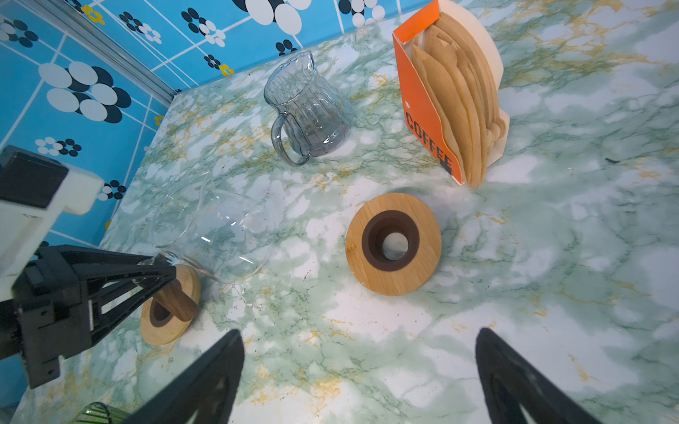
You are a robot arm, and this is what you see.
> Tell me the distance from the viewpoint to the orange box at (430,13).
Somewhere near 22.2 centimeters.
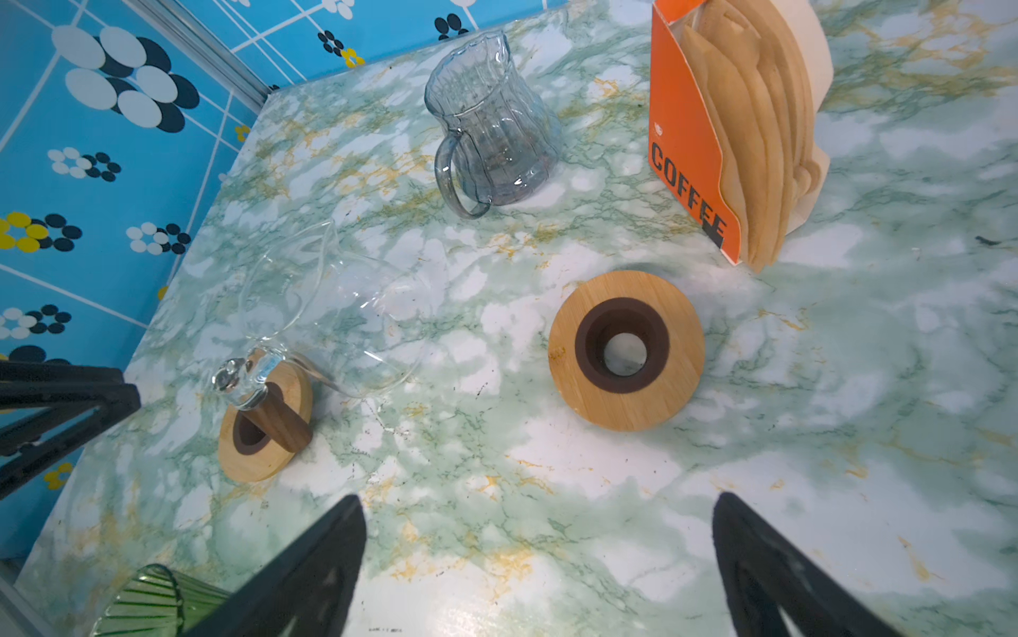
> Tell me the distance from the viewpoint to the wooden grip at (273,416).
Somewhere near 25.6 centimeters.
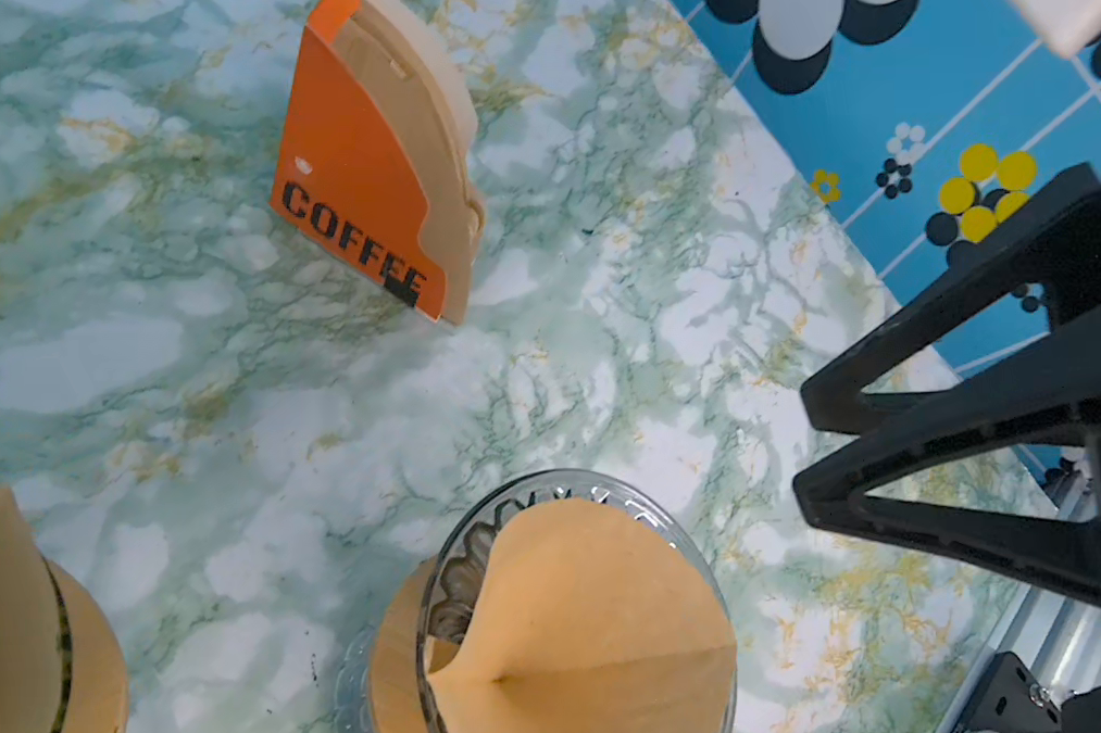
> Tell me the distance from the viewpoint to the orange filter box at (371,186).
Somewhere near 37.5 centimeters.
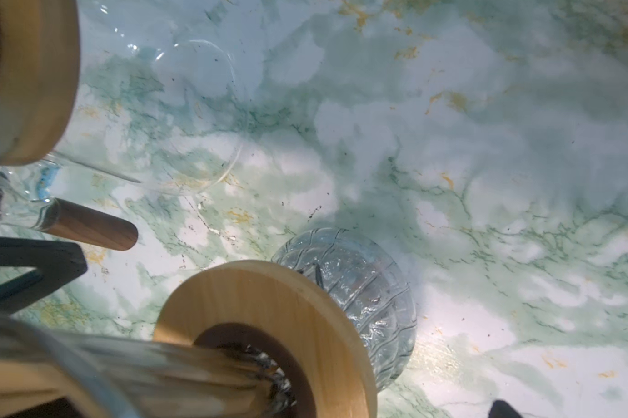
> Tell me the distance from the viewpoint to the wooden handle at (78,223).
Somewhere near 18.6 centimeters.
